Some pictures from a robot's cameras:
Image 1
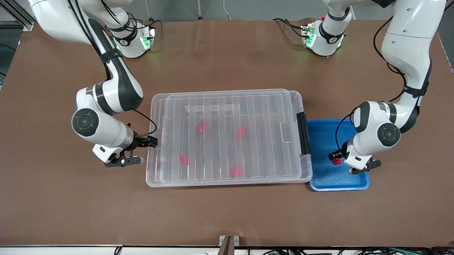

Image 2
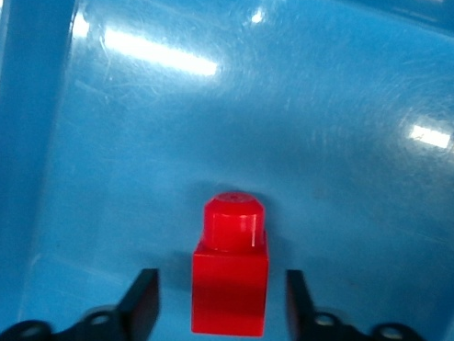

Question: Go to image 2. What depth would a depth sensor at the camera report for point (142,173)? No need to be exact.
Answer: 17 centimetres.

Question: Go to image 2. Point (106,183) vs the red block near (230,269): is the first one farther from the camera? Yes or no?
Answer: Yes

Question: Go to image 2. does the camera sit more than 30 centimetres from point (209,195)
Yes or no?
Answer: No

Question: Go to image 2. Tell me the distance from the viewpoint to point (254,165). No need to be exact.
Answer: About 16 centimetres.

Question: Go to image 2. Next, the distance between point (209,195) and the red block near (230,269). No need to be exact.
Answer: About 4 centimetres apart.

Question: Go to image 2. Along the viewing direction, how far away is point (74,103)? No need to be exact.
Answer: Looks like 16 centimetres.

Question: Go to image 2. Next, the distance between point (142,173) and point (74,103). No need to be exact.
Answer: approx 4 centimetres

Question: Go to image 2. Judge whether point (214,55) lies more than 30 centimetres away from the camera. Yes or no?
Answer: No

